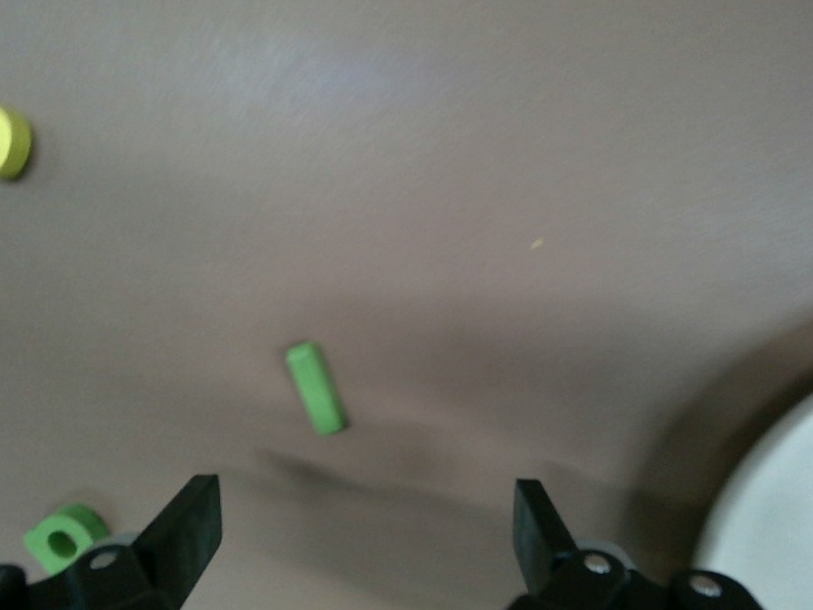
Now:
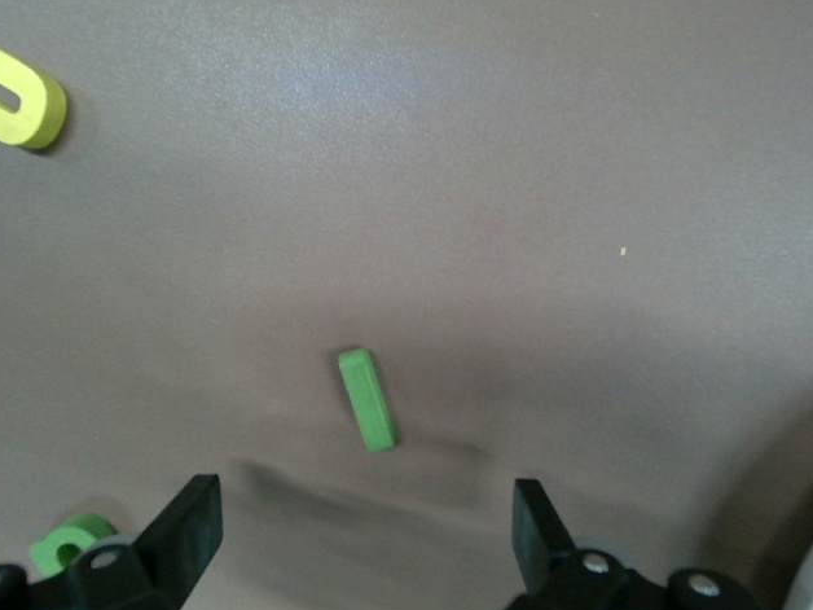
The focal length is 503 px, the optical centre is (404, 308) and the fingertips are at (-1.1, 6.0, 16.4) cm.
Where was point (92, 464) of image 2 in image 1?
[76, 458]
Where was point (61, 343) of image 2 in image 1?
[40, 351]
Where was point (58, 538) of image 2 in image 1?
[49, 526]
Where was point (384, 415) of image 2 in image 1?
[331, 402]
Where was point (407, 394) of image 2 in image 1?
[355, 382]
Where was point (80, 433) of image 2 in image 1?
[64, 430]
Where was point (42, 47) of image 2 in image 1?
[5, 84]
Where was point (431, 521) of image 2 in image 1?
[383, 495]
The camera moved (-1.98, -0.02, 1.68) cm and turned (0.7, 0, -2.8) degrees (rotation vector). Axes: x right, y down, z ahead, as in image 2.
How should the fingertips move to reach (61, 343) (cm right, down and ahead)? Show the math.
Match in image 1: (40, 351)
Lens distortion: small
Corrected for the turn = (40, 351) rotated by (-0.7, 0, 2.8) degrees = (38, 339)
Shift in x = 38 - 61 = -23 px
Pixels from centre = 38 - 404 = -366 px
Depth = (focal length * move right - pixels from centre * move ahead) / shift = (503 * (-1.98) - (-366) * 1.68) / (-23) = (-995.94 - (-614.88)) / (-23) = -381.06 / (-23) = 16.6 cm
Right of the camera ~ -11.5 cm
Down from the camera ~ 1.2 cm
From the fingertips = (right, down, depth) - fingertips = (-11.5, 1.2, 16.6) - (-1.1, 6.0, 16.4) = (-10.4, -4.8, 0.2) cm
Between the fingers? no
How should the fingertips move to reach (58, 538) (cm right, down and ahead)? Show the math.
Match in image 1: (49, 526)
Lens distortion: small, but the parallax is too slight for a reliable depth
Estimated depth ~ 16.5 cm
Right of the camera ~ -11.5 cm
Down from the camera ~ 7.6 cm
From the fingertips = (right, down, depth) - fingertips = (-11.5, 7.6, 16.5) - (-1.1, 6.0, 16.4) = (-10.4, 1.6, 0.1) cm
Between the fingers? no
